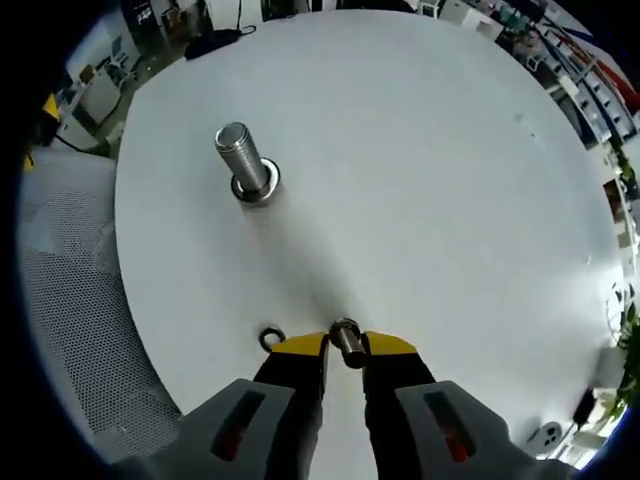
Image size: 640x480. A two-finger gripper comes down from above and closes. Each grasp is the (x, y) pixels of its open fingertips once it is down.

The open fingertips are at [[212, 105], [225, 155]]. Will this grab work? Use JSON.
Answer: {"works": false, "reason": "finger_hits_object"}

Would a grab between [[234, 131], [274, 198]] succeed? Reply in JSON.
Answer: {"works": true}

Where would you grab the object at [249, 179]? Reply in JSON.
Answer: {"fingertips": [[227, 183], [264, 146]]}

